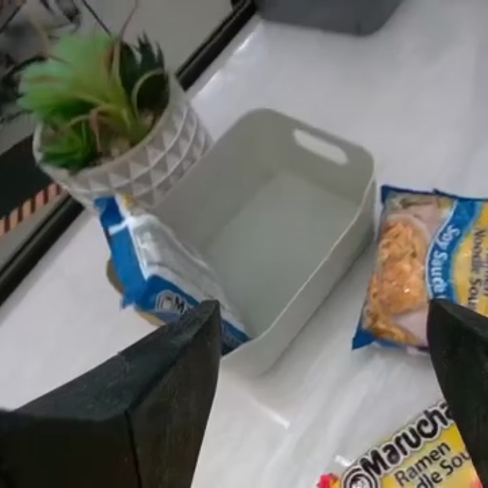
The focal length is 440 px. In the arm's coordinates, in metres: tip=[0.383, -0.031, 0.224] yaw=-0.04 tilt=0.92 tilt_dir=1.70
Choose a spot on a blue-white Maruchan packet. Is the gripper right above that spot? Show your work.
Blue-white Maruchan packet: at (166, 275)
Going straight down, the gripper lands at: (376, 441)
Gap right in the picture ~ -0.111 m
Gap up in the picture ~ 0.082 m
Picture right, in the arm's axes = (cos(yaw), sin(yaw)) = (cos(-0.04), sin(-0.04)) = (0.999, -0.040)
Picture up, in the arm's axes = (-sin(yaw), cos(yaw)) = (0.040, 0.999)
Move = gap right * picture right + gap up * picture up = -0.111 * (0.999, -0.040) + 0.082 * (0.040, 0.999) = (-0.108, 0.086) m
Target = tip + move = (0.383, -0.031) + (-0.108, 0.086) = (0.275, 0.055) m
Distance to move = sqrt((-0.108)**2 + 0.086**2) = 0.138 m
Lined up (within 0.02 m)? 0.138 >= 0.02, so no
